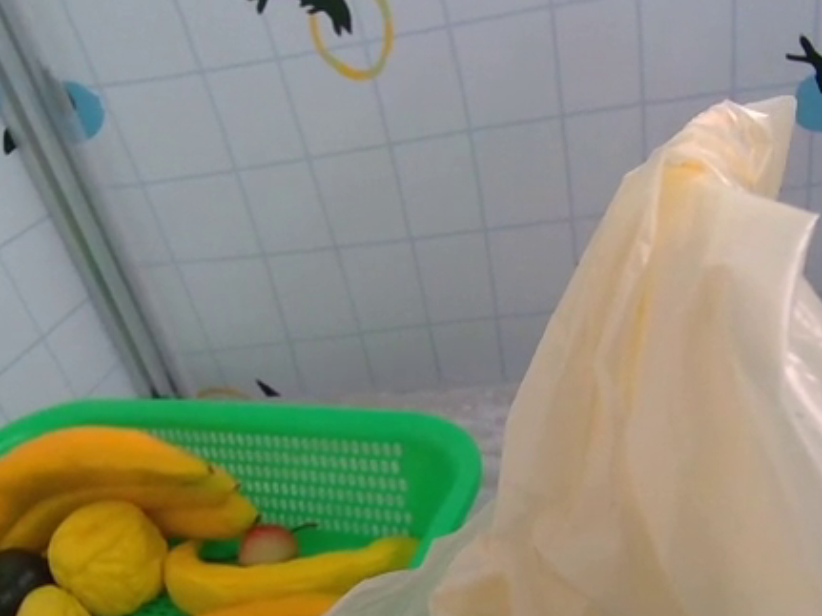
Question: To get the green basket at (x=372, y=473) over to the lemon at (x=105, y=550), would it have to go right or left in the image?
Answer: Left.

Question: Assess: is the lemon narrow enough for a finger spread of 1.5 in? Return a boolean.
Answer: False

